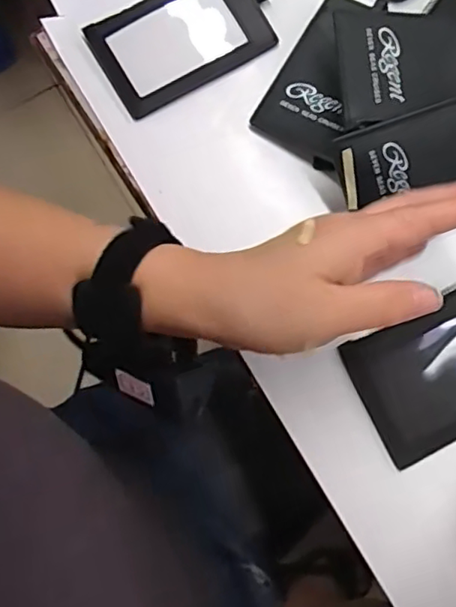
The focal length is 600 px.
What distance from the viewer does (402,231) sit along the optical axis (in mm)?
255

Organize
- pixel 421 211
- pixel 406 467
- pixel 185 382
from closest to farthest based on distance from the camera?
1. pixel 421 211
2. pixel 185 382
3. pixel 406 467

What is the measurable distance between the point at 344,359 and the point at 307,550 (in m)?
0.737

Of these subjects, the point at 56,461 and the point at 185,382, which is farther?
the point at 185,382

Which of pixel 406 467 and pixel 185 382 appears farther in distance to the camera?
pixel 406 467

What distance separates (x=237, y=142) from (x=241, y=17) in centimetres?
9.1

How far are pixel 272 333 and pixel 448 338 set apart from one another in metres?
0.136

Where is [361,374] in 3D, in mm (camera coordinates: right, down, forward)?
(76, 39, 340)

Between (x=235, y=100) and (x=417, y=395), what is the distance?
210 millimetres

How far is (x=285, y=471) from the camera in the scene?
477 mm

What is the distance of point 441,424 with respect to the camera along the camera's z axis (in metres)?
0.336

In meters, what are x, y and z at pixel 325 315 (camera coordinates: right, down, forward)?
(0.041, 0.005, 0.249)

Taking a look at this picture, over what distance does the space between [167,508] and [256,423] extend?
8.8 centimetres

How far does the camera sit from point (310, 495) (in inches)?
18.78

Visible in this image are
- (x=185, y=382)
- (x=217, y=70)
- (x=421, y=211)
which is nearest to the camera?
(x=421, y=211)

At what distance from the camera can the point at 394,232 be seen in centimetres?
25.4

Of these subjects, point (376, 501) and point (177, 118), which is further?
point (177, 118)

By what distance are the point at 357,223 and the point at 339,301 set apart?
36 mm

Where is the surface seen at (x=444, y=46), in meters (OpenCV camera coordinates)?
(0.134, -0.159, 0.344)

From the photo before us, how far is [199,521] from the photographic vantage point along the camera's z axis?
18.76 inches

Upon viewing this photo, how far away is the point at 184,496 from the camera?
0.479m

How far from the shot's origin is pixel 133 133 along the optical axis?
14.88 inches

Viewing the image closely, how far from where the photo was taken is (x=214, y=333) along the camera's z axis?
262mm
